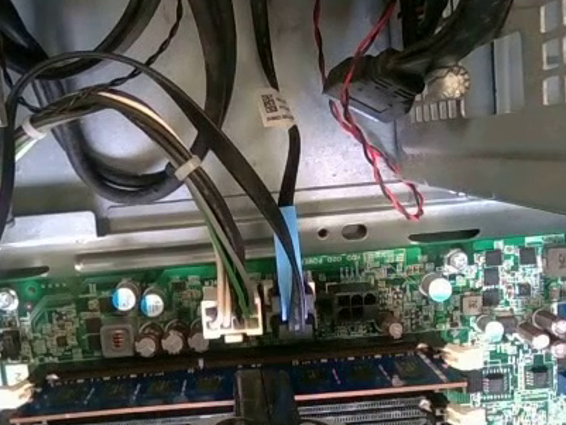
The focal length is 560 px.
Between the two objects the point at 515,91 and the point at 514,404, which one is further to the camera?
the point at 514,404

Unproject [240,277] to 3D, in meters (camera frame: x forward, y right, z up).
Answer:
(0.150, -0.012, -0.017)

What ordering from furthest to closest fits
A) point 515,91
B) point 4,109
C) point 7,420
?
point 7,420, point 4,109, point 515,91

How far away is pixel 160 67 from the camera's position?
7.54 inches

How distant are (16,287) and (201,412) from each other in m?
0.078

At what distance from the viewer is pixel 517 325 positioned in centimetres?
20.3

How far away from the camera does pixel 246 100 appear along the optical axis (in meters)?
0.198

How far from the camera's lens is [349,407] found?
0.176 meters

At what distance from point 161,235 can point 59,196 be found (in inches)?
1.57

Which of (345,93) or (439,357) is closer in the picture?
(345,93)

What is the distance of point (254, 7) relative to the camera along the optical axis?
0.625 ft

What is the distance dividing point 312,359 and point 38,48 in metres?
0.138

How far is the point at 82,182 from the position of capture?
196 millimetres

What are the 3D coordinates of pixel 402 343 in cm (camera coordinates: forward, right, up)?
(19.8, 4.1, -4.5)

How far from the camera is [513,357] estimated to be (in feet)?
0.675

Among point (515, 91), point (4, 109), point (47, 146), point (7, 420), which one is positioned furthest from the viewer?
point (47, 146)

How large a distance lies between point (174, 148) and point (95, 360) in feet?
0.310

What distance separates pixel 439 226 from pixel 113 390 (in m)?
0.127

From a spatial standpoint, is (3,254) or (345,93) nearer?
(345,93)

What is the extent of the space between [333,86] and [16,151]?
3.62 inches

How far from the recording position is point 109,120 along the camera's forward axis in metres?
0.194

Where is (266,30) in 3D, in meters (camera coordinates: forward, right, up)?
(0.192, -0.006, 0.062)

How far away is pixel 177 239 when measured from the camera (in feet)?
0.649
